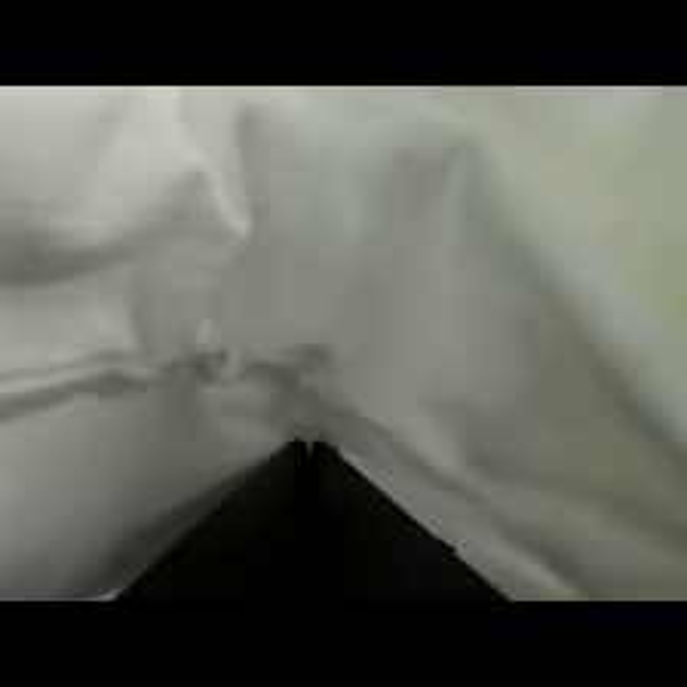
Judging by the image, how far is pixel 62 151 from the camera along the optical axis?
0.504ft

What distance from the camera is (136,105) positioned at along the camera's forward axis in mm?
169

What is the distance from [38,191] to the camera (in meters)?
0.151

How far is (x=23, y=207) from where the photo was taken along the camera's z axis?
0.149 m
